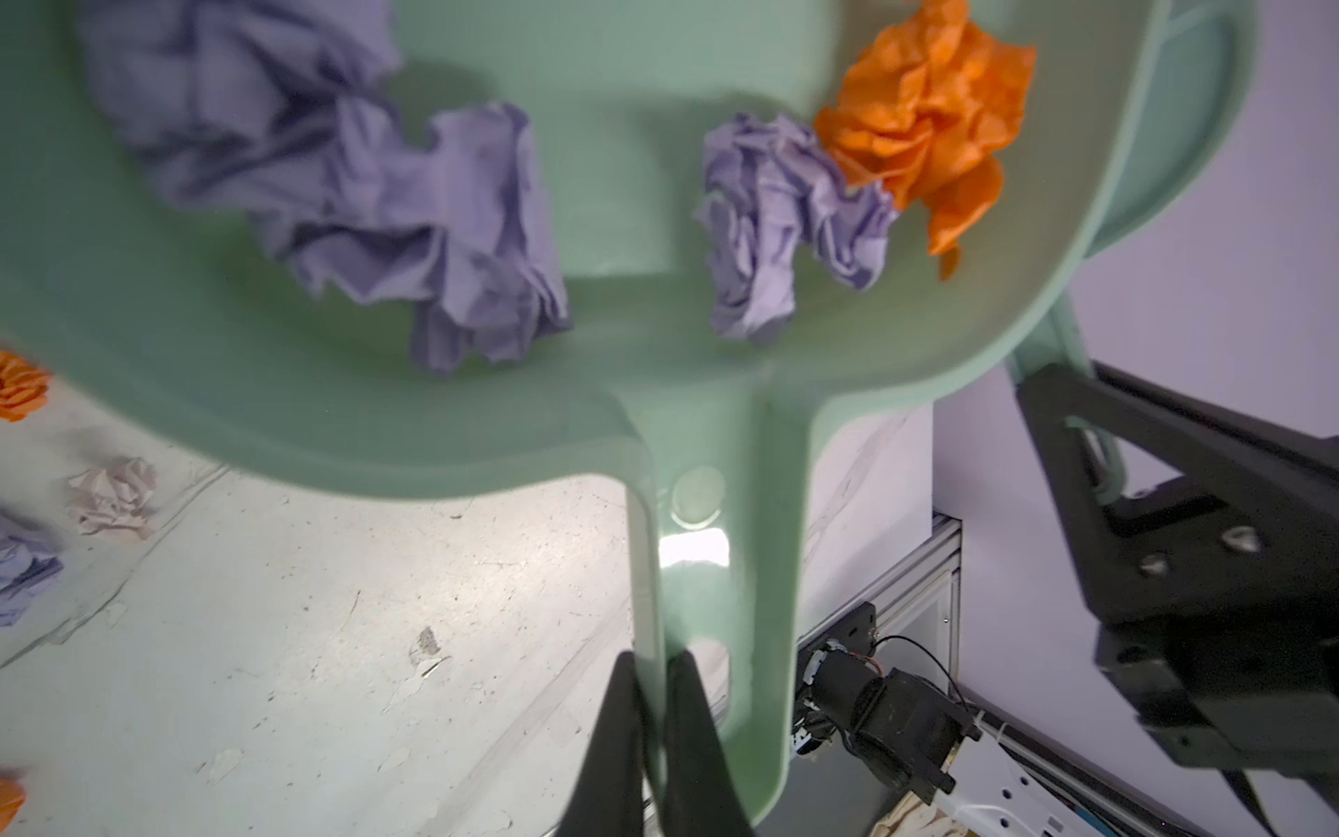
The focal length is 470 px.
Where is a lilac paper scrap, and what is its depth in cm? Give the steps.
Location: (778, 201)
Opposite edges: (708, 233), (892, 207)
Apparent size = √((892 − 708)² + (233 − 207)²) = 186 px
True size ≈ 3.4 cm
Depth = focal length × true size ÷ apparent size = 470 × 3.4 ÷ 186 = 8.6 cm
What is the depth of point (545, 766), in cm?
35.5
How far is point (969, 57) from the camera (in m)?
0.07
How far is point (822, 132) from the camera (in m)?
0.08
